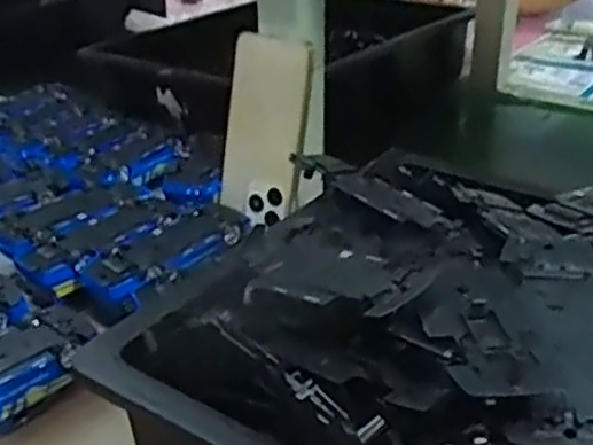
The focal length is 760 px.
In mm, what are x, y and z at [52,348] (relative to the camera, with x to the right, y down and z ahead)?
(-146, 75, 454)

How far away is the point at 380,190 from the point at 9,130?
1.645 ft

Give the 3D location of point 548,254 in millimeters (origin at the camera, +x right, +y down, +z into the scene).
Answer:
(121, 15, 360)

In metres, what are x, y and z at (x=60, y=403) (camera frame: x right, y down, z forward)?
(-0.142, 0.109, 0.458)

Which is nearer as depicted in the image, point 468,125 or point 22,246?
point 22,246

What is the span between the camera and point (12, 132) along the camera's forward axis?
0.79 metres

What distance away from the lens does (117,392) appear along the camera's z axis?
1.130 feet

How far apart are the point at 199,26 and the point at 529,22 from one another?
595mm

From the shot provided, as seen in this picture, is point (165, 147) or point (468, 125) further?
point (468, 125)

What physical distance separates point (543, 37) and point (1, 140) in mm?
861

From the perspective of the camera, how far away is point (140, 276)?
515mm

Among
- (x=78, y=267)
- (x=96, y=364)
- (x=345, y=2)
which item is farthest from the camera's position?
(x=345, y=2)

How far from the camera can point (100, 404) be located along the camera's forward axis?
46.3cm

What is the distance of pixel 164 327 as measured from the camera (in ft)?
1.22

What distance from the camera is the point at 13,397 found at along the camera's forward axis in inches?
16.88

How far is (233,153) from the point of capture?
25.77 inches

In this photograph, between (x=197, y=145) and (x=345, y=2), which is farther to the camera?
(x=345, y=2)

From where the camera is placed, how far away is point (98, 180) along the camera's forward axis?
0.65 metres

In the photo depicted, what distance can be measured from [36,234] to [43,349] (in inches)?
5.41

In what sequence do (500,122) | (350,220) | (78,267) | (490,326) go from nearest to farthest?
1. (490,326)
2. (350,220)
3. (78,267)
4. (500,122)

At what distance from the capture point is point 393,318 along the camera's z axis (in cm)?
31.7

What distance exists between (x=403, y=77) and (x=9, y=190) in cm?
50.8

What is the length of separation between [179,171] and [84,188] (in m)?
0.09
